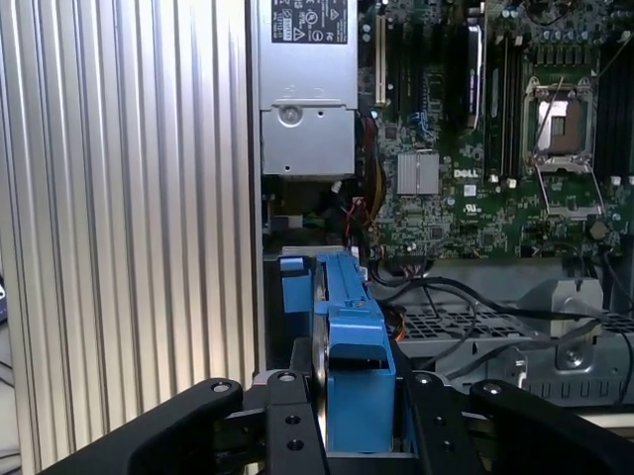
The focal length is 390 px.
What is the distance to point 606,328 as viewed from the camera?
38.0cm

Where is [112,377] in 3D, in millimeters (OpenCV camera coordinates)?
(-238, 157, 449)

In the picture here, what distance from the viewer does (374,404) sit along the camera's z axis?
12.0cm

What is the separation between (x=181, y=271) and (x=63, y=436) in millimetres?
244

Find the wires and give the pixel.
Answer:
(449, 283)

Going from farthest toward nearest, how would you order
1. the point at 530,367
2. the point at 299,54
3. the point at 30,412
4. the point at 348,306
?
the point at 30,412 → the point at 530,367 → the point at 299,54 → the point at 348,306

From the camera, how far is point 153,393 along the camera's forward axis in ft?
1.497

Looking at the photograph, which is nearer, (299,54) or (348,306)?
(348,306)

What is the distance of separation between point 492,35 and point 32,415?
663 millimetres

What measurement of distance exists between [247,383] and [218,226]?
188 mm

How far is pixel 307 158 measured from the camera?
267 millimetres

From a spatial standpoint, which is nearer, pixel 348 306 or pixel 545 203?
pixel 348 306

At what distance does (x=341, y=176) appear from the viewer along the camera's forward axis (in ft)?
0.928

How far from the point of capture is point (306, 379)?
121 millimetres

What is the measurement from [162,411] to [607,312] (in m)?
0.507

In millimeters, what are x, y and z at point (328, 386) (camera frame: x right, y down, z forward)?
(3, 44, 120)

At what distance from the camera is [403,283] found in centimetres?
42.4

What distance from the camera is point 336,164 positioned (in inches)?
10.59
